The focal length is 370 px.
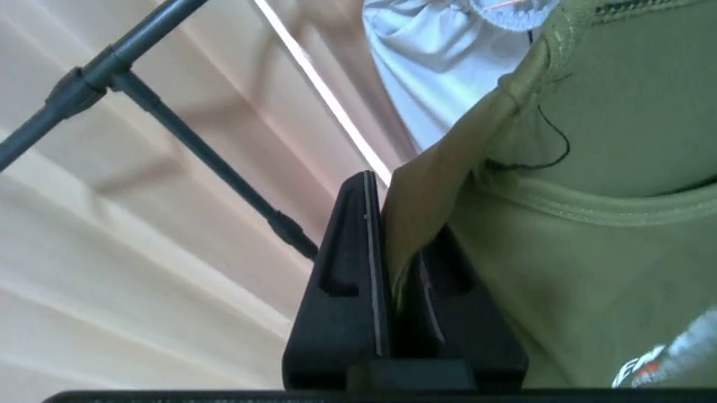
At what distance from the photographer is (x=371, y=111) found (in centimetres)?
69.6

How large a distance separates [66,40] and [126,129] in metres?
0.153

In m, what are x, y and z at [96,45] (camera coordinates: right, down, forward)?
(-0.355, -0.218, 0.513)

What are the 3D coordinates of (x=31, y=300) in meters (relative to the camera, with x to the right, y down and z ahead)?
(-0.633, 0.197, 0.730)

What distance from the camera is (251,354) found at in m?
1.065

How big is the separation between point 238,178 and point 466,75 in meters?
0.405

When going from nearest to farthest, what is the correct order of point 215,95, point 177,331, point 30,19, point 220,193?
point 30,19
point 215,95
point 220,193
point 177,331

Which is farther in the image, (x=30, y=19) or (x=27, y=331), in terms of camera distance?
(x=27, y=331)

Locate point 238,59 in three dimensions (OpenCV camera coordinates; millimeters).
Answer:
(-190, -237, 615)

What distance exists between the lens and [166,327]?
34.94 inches

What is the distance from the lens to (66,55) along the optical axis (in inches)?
20.52

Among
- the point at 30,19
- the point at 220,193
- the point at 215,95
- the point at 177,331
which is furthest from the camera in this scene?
the point at 177,331

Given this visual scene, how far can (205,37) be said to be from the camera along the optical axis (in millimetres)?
590

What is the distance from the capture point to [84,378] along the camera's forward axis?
88.6 centimetres

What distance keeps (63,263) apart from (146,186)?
9.74 inches

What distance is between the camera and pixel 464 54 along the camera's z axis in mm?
568

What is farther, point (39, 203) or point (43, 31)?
point (39, 203)

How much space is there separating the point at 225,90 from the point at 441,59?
0.372 m

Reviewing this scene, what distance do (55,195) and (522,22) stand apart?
779 millimetres

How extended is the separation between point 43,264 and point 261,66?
1.840 ft

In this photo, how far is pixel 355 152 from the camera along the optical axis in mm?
750

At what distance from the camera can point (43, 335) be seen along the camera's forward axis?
785 millimetres

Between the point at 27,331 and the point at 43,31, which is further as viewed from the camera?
the point at 27,331
